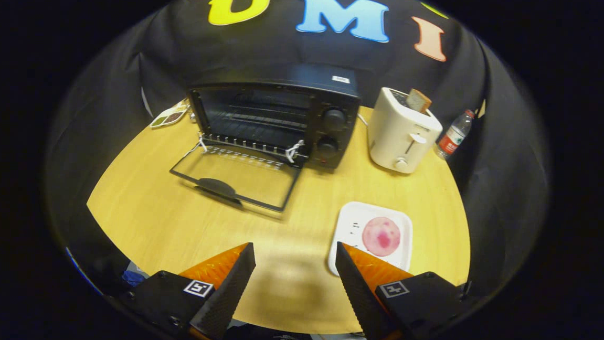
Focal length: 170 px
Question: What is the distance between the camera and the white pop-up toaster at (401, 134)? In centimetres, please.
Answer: About 30.1 cm.

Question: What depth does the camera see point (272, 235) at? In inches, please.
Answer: That's 9.6 in.

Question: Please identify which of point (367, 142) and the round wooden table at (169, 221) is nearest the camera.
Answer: The round wooden table at (169, 221).

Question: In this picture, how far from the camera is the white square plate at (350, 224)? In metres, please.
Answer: About 0.266 m from the camera.

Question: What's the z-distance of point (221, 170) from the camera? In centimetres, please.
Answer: Close to 33.8 cm.

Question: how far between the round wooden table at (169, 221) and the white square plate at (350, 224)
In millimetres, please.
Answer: About 333 mm apart.

